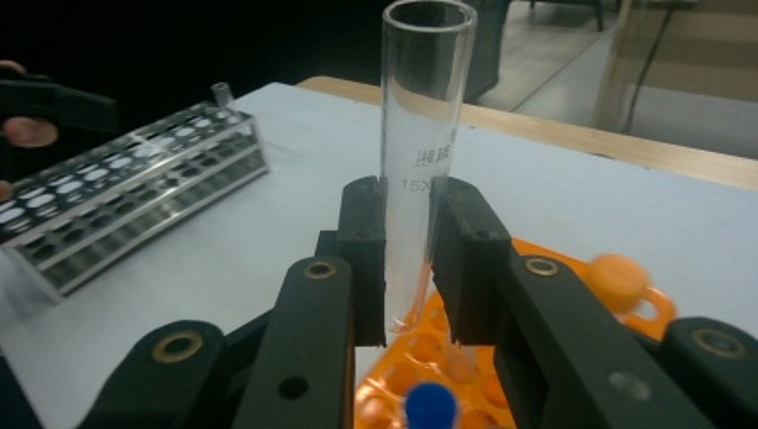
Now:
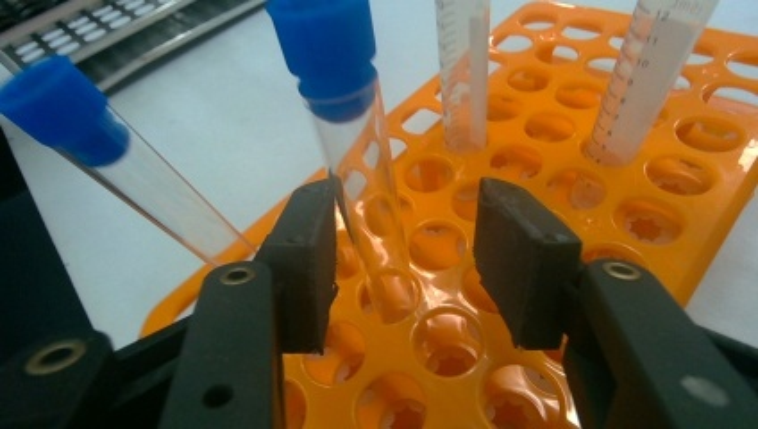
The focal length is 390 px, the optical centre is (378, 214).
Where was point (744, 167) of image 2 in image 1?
hidden
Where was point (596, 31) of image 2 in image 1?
hidden
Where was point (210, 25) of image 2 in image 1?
[205, 203]
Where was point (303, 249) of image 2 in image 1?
on the gripper
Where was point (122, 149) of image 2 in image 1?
out of view
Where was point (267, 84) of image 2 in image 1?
[265, 268]
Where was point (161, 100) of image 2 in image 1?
[162, 281]
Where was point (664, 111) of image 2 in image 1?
hidden
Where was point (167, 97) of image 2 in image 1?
[167, 277]
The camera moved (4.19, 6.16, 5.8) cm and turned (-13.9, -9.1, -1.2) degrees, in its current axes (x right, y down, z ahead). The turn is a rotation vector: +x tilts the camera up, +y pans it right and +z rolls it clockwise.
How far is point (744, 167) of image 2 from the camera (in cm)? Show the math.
Match in image 1: hidden, so can't triangulate
Depth ≈ 11.9 cm
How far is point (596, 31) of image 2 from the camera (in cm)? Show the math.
Match in image 1: hidden, so can't triangulate
Depth ≈ 18.4 cm
